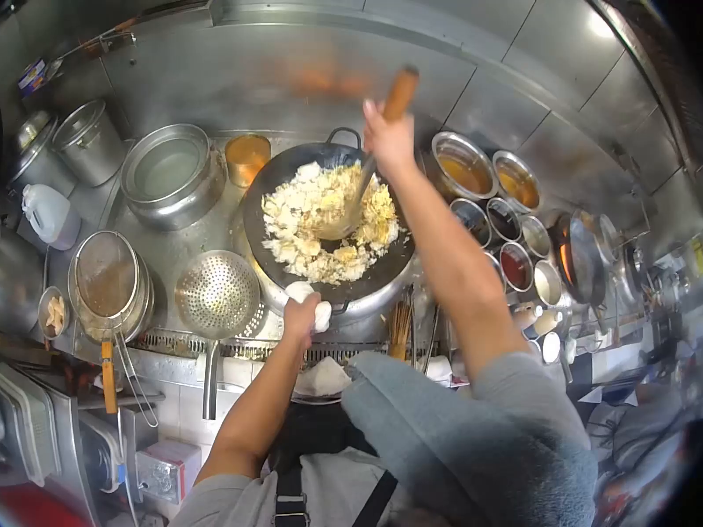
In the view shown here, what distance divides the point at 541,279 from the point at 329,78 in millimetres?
1253

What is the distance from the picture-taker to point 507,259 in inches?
35.00

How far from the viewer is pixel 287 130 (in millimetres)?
960

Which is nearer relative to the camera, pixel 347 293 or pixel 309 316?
pixel 309 316

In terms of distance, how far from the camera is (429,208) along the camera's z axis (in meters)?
0.357

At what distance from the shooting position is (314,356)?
28.93 inches

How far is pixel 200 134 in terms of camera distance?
742 millimetres

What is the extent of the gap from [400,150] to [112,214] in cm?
102.8

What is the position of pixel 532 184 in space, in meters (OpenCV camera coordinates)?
(0.796, -0.339, 0.948)

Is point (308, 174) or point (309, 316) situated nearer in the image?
point (309, 316)

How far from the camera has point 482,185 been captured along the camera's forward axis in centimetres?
99.4

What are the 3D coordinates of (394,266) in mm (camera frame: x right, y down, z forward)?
(112, 7, 698)

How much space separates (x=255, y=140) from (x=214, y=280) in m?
0.470

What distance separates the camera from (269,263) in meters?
0.630

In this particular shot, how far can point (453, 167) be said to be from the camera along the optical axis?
3.187 ft

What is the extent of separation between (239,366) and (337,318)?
319 millimetres

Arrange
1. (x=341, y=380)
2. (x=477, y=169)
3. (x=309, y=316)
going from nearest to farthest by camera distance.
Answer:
(x=309, y=316)
(x=341, y=380)
(x=477, y=169)

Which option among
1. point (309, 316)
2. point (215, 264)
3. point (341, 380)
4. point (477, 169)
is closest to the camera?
point (309, 316)

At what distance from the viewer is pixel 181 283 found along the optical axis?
0.630 m

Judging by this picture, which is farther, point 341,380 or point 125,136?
point 125,136

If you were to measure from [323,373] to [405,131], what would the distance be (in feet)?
1.765

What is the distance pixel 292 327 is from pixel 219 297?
330 millimetres

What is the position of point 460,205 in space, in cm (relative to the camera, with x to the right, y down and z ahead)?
(37.4, -19.5, 85.5)
